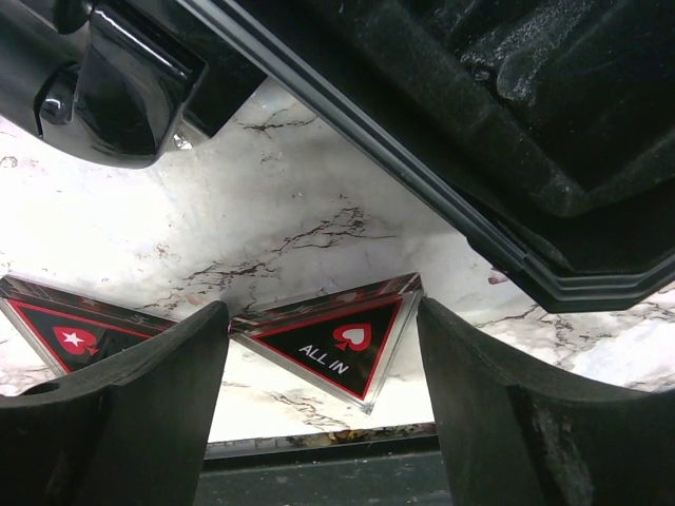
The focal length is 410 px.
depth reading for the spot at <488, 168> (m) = 0.076
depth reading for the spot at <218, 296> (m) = 0.149
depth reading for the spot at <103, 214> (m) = 0.129
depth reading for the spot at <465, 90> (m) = 0.068
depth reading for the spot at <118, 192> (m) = 0.125
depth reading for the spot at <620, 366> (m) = 0.170
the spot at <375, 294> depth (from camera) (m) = 0.144
